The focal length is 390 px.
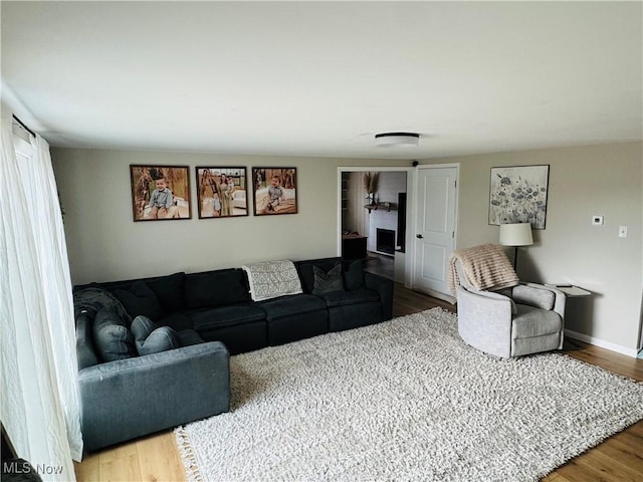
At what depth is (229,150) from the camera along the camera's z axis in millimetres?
4223

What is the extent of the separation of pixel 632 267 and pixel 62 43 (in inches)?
186

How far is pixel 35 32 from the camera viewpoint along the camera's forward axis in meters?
1.04

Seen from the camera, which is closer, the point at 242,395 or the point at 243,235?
the point at 242,395

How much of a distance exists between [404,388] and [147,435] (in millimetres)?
1981

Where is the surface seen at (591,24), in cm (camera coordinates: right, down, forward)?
(71, -57, 103)

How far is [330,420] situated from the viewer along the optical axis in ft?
9.22

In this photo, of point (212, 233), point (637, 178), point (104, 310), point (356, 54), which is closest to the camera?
point (356, 54)

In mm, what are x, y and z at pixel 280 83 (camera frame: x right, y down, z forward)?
(-166, -640, 1582)

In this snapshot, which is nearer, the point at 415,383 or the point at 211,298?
the point at 415,383

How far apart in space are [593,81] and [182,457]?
2.98 m

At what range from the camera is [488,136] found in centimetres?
319

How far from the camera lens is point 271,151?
4.38m

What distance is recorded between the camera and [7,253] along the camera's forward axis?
4.83 feet

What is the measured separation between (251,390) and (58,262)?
1733mm

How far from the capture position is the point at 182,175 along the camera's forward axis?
4.41 m

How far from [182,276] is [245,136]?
6.45ft

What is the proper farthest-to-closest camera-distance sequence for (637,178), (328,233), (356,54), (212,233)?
(328,233) > (212,233) > (637,178) > (356,54)

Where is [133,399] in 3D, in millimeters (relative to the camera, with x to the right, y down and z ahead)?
(-1236, 1039, 2553)

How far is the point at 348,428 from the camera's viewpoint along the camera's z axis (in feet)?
8.91

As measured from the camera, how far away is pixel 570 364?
366cm

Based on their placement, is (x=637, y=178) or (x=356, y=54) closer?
(x=356, y=54)

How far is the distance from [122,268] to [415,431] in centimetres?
338
